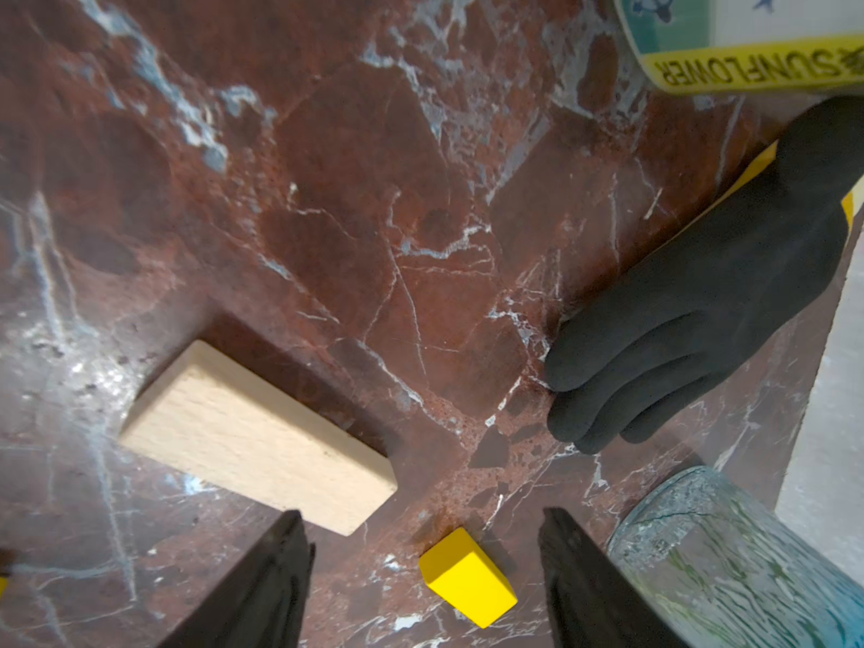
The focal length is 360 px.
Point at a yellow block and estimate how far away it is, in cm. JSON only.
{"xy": [464, 576], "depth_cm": 19.9}
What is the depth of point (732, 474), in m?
0.345
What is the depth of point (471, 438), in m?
0.174
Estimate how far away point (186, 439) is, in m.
0.103
